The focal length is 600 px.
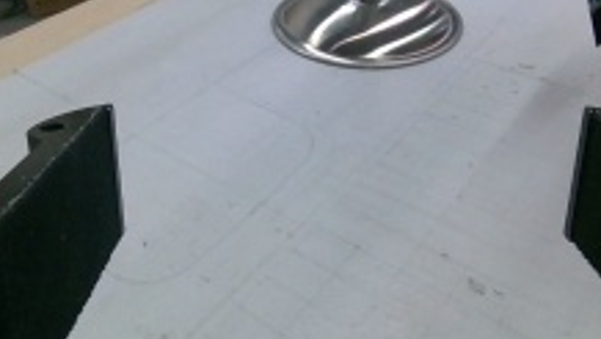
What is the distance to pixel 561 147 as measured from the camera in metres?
0.348

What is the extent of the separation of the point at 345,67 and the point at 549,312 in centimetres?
21.5

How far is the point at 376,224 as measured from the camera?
0.998 feet

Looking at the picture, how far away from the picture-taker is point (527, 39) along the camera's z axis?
1.449 ft

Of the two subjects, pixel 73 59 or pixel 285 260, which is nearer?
pixel 285 260

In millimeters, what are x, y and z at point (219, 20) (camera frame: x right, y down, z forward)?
(-66, -120, 473)

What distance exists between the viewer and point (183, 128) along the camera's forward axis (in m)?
0.366

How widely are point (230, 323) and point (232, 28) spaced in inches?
10.51

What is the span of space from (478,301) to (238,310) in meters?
0.105

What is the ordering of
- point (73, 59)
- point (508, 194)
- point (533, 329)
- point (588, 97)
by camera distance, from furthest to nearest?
point (73, 59)
point (588, 97)
point (508, 194)
point (533, 329)

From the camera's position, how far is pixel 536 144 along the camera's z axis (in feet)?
1.147

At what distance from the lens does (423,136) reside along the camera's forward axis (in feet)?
1.171

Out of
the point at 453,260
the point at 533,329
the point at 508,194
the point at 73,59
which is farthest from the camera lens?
the point at 73,59

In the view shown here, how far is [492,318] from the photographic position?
0.863 feet

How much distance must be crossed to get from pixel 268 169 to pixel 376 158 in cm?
6.1

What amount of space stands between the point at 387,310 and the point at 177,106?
0.640 ft

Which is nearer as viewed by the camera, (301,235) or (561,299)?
(561,299)

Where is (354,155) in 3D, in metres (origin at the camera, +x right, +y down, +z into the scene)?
(0.030, -0.009, 0.345)

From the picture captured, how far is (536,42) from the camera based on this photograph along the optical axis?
43.9 cm

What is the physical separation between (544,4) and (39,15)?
1788 millimetres

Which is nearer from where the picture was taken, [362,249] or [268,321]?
[268,321]

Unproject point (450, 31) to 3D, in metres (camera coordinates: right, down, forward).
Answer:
(0.113, -0.104, 0.445)

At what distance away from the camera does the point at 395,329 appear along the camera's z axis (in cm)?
26.0
